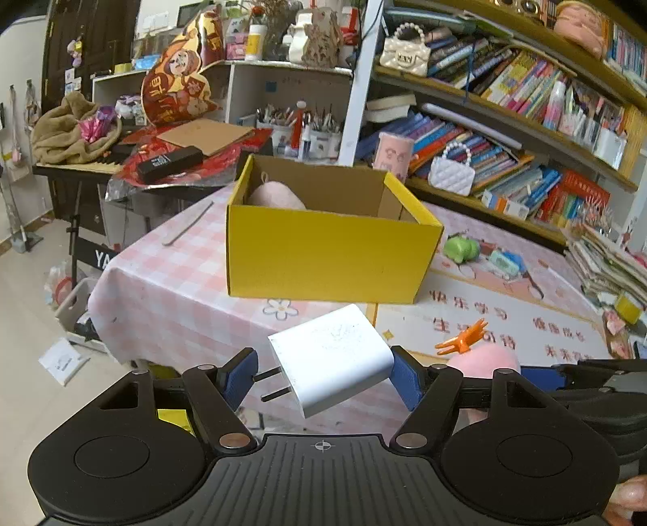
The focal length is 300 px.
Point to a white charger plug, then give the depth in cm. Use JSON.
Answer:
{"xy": [328, 358], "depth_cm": 12.8}

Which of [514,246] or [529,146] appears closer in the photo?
[514,246]

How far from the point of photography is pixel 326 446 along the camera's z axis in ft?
0.19

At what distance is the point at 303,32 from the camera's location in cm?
55.3

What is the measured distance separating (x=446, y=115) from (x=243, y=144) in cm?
55.1

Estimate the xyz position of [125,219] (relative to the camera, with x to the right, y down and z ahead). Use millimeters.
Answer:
(-910, -276, 1143)

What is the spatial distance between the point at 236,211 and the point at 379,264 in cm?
16.8

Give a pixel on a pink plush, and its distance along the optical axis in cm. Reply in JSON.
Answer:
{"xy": [275, 196], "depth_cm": 41.6}

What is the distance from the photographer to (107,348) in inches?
16.72

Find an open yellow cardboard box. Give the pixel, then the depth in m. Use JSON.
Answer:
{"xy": [326, 259], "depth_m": 0.330}

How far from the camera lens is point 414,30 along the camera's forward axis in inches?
21.70

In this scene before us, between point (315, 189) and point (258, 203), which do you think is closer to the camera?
point (258, 203)

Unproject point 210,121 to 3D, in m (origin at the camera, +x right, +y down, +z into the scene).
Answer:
(-0.359, -0.497, 0.809)

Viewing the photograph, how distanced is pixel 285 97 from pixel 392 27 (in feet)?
1.69

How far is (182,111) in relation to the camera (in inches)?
30.65

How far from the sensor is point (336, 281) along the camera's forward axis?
0.35 meters

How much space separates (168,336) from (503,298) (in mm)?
533

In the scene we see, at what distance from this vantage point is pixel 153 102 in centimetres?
71.9

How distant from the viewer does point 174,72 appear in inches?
26.67
